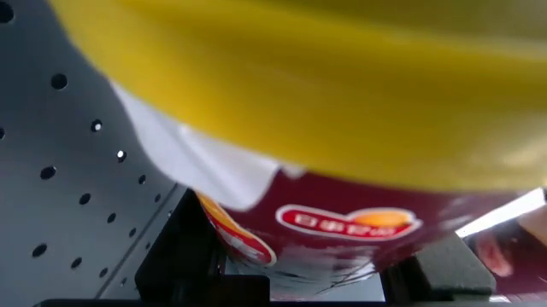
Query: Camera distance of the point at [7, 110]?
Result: 83 mm
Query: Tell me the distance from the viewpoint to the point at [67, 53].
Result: 93 mm
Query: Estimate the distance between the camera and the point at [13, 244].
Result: 98 mm
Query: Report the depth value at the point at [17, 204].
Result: 94 mm
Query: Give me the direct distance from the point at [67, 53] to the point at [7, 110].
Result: 26 mm
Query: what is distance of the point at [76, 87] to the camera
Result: 100 mm
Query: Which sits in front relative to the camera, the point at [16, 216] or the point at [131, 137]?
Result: the point at [16, 216]
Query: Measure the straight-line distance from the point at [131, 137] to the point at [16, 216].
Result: 54 mm
